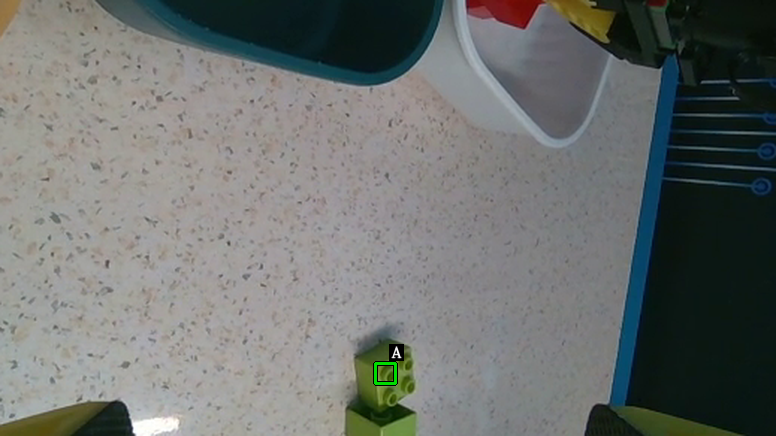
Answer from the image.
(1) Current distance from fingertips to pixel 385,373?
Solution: 0.260m
